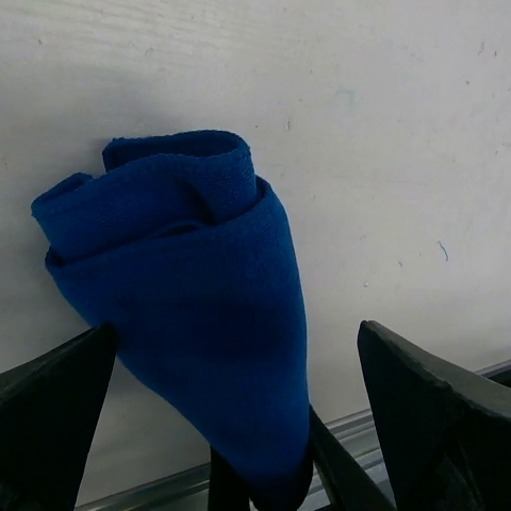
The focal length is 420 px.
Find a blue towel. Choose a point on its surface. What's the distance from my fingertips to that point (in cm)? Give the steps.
Where the fingertips would meet: at (237, 327), depth ≈ 14.8 cm
Blue towel: at (171, 247), depth ≈ 12.3 cm
Ahead = object depth − fingertip depth = 12.3 − 14.8 = -2.5 cm
Right of the fingertips ≈ -1.8 cm
Down from the fingertips ≈ -2.8 cm
Total distance = √(ahead² + right² + down²) = √((-2.5)² + (-1.8)² + (-2.8)²) = 4.2 cm
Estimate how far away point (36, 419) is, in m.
0.09
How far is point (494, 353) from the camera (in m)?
0.42
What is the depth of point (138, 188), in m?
0.12
